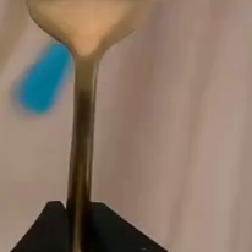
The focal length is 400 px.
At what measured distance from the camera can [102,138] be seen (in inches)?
8.61

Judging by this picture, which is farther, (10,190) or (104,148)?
(104,148)

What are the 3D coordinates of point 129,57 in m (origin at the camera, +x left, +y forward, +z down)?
(-0.001, 0.228, -0.038)

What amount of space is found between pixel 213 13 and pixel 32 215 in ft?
0.509

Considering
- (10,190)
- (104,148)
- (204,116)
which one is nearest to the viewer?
(10,190)

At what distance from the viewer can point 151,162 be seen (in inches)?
8.96

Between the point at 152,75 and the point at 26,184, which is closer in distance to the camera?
the point at 26,184

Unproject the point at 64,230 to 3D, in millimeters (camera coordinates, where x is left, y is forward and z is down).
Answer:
(13, 84, 23)

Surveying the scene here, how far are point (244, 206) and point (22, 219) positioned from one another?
0.129 metres

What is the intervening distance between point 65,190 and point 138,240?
0.131 metres

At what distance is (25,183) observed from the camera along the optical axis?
0.662 feet

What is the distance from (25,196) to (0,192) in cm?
1.3

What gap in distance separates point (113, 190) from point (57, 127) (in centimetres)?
4.6

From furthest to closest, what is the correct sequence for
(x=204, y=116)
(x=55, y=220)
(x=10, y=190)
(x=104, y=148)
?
(x=204, y=116) > (x=104, y=148) > (x=10, y=190) > (x=55, y=220)

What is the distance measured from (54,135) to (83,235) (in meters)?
0.119

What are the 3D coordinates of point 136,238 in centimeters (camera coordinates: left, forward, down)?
(-0.2, 8.4, 2.3)

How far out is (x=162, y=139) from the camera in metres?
0.231

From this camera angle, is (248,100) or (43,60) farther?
(248,100)

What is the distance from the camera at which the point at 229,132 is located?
24.6cm

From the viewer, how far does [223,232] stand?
0.240 metres

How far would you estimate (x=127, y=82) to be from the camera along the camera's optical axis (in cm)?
22.7

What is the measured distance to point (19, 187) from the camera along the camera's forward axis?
0.657 ft

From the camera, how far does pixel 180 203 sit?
0.232m
